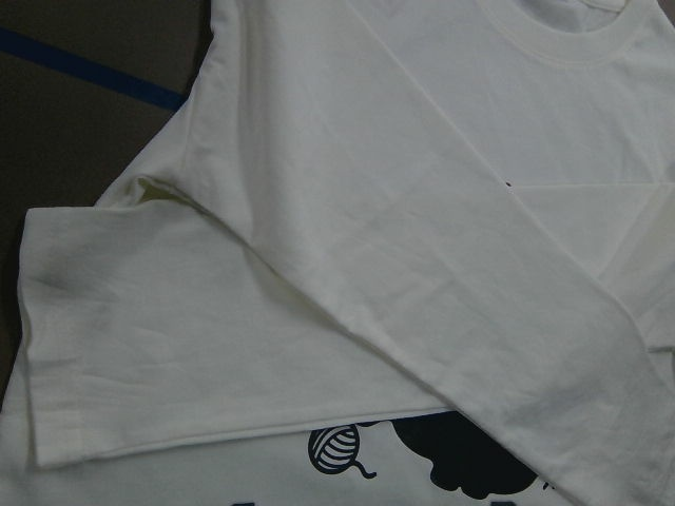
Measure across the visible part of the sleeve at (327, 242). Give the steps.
Actual size ~ 33.0 cm
Edges: (28, 221), (574, 261)
Apparent size = sqrt((574 - 28)**2 + (261 - 221)**2) = 547 px
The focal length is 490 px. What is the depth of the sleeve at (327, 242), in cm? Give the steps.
Depth = focal length * actual size / apparent size = 490 * 33.0 / 547 = 29.6 cm
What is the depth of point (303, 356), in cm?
26.5
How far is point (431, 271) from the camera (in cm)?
30.0
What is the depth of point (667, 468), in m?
0.381
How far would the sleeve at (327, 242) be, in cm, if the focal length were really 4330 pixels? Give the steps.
Depth = focal length * actual size / apparent size = 4330 * 33.0 / 547 = 261.2 cm
